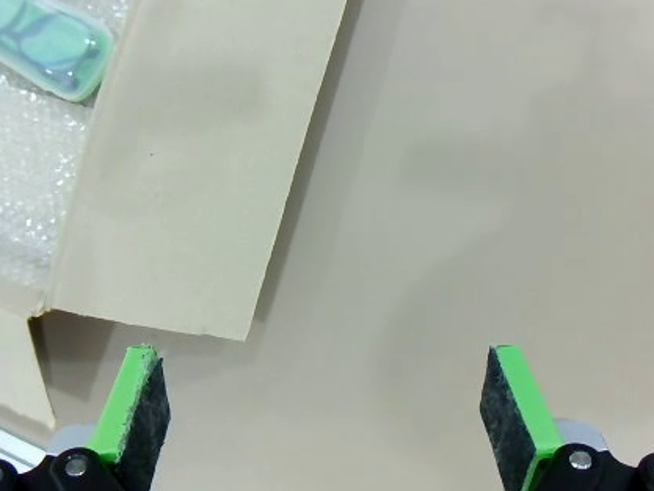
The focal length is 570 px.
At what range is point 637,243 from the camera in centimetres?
37.7

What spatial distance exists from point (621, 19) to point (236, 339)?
368 millimetres

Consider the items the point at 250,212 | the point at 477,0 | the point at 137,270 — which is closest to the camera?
the point at 137,270

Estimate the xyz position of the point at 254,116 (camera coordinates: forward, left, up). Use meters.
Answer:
(0.335, 0.044, 0.077)

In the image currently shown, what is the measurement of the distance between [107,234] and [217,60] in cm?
11.9

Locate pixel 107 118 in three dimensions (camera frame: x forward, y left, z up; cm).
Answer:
(29.5, 12.3, 6.9)

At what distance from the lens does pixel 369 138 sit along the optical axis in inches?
14.99

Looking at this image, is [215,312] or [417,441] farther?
[417,441]

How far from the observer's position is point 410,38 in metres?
0.378

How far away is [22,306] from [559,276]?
356mm

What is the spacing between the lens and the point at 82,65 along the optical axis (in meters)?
0.367

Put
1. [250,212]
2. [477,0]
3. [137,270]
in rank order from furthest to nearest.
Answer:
[477,0]
[250,212]
[137,270]

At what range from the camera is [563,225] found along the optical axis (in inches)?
14.90

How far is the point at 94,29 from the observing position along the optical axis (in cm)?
37.8

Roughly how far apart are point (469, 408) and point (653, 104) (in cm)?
26.8

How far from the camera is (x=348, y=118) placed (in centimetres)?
38.1

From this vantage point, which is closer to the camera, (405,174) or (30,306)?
(30,306)

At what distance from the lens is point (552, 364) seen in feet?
1.252

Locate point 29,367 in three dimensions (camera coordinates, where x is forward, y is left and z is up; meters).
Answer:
(0.309, 0.182, -0.076)

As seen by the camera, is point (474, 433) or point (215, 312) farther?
point (474, 433)

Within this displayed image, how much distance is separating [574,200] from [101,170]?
313 millimetres

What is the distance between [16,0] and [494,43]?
0.376 m

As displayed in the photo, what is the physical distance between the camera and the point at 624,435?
381mm
